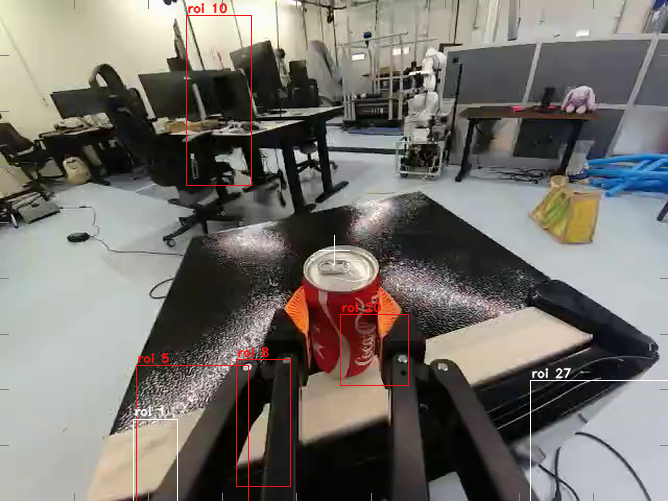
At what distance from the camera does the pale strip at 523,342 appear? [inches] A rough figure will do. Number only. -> 9
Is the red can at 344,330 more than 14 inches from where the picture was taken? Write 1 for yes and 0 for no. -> 0
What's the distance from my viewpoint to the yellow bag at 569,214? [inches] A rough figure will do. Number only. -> 63
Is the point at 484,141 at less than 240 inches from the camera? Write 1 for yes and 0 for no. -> 1
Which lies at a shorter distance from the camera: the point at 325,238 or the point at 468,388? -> point at 468,388
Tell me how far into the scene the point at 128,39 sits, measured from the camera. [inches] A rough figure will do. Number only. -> 162
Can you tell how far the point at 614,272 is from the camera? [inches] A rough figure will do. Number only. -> 55
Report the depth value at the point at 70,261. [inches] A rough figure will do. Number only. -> 78
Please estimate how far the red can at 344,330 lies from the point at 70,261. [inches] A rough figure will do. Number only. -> 112
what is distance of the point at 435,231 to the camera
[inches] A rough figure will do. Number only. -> 16
